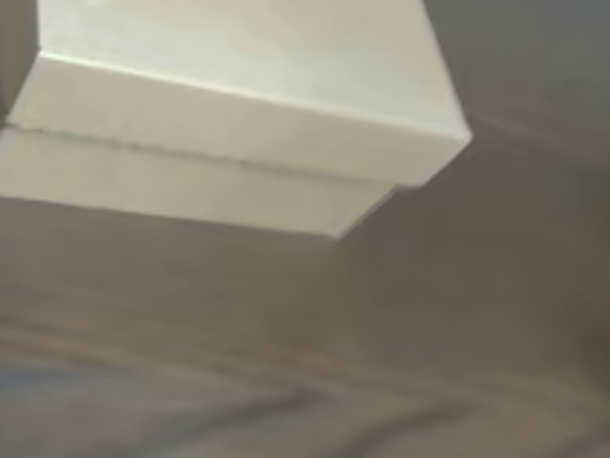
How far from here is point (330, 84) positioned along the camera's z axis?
384mm

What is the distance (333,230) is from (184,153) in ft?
0.393

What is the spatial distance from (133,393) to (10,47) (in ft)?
0.488

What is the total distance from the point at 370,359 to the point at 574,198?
0.223 meters

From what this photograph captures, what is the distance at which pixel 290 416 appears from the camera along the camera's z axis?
42.3 centimetres

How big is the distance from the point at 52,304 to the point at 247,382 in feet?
0.306

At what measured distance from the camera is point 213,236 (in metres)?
0.446

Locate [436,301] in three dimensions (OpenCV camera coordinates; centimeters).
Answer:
(6.7, 3.7, 50.6)

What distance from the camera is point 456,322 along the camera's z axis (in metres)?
0.507

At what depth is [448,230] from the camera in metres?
0.539

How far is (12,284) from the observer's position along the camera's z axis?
376mm

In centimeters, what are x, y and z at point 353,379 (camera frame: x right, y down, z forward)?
(2.1, 6.9, 45.2)

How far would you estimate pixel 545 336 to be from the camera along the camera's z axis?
540mm

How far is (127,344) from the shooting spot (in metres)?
0.394

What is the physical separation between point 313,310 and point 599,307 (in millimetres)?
204

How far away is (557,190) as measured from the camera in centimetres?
61.3

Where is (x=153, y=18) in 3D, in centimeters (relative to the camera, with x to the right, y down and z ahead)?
(-5.8, -8.0, 34.6)
